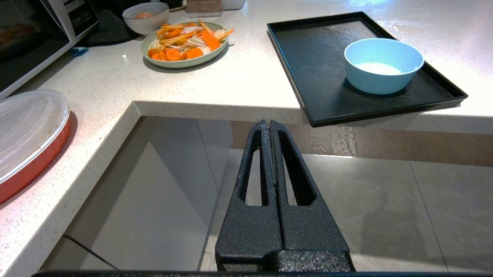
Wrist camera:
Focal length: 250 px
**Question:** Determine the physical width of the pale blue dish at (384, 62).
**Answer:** I'd say 117 millimetres.

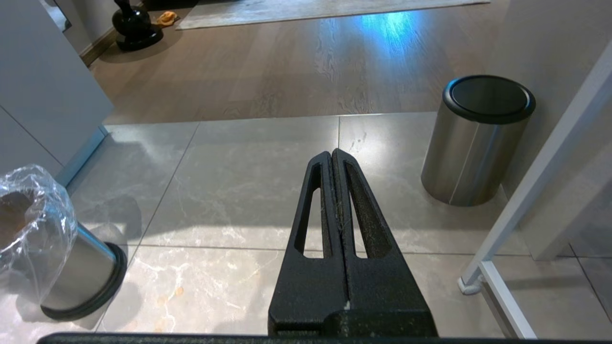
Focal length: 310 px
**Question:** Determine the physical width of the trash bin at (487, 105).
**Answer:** I'd say 209 millimetres.

